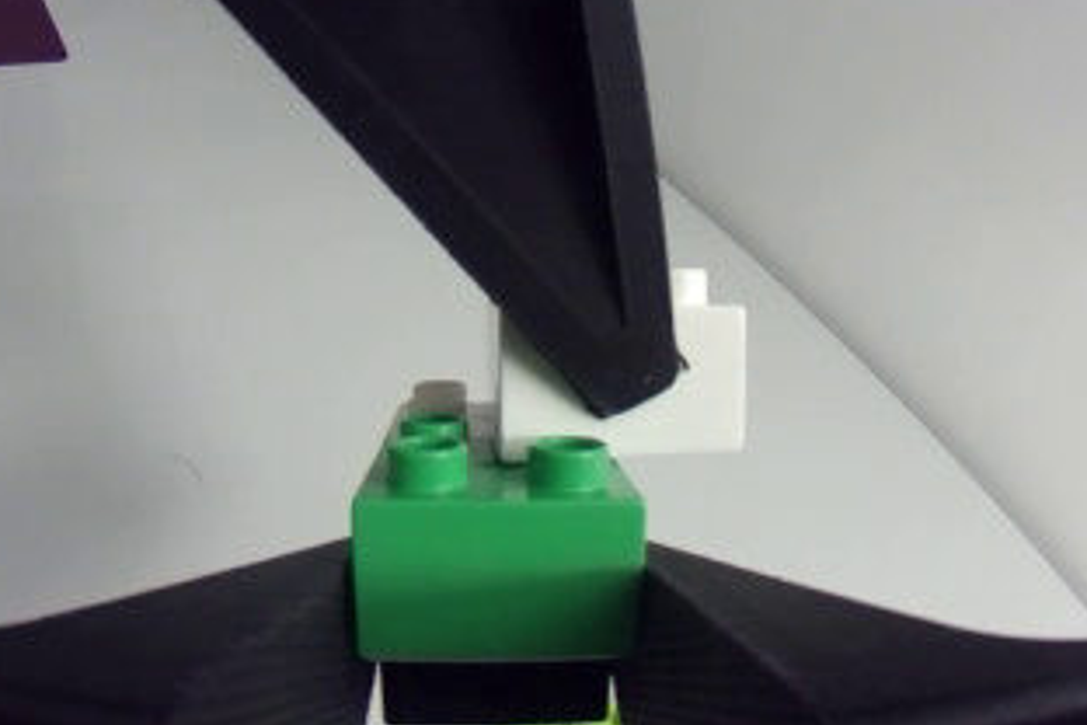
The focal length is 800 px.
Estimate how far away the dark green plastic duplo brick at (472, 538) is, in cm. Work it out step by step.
Actual span ≈ 3.1 cm
Opposite edges: (353, 538), (642, 538)
Span in pixels = 642 - 353 = 289 px
Depth = focal length · actual span / span in pixels = 800 · 3.1 / 289 = 8.6 cm
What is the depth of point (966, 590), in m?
0.458
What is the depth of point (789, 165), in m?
0.686
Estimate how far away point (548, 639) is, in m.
0.084
